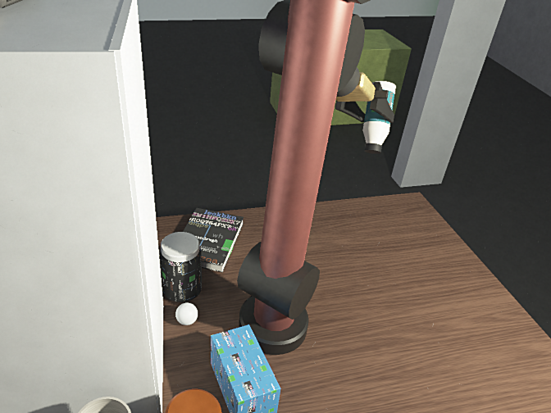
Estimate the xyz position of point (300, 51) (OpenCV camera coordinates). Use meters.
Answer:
(0.029, -0.182, 0.553)

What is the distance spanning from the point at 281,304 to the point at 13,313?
38.4 centimetres

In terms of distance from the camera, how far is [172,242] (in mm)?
850

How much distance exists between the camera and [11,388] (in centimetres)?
59.5

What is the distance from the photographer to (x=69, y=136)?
0.404m

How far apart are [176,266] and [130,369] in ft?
0.796

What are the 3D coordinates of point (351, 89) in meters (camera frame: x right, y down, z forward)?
(0.112, -0.174, 0.708)

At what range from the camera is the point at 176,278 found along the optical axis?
0.848 metres

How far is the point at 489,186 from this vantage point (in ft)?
8.677

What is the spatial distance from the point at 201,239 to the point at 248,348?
0.341 meters

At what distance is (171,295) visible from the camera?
2.882 ft

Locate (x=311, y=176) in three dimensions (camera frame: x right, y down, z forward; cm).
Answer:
(4.9, -4.1, 64.7)

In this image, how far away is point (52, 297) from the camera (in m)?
0.514

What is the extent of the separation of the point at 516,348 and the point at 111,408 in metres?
0.706

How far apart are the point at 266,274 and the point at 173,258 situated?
18.2 cm

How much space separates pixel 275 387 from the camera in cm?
68.5

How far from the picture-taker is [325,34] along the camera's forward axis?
1.765 feet
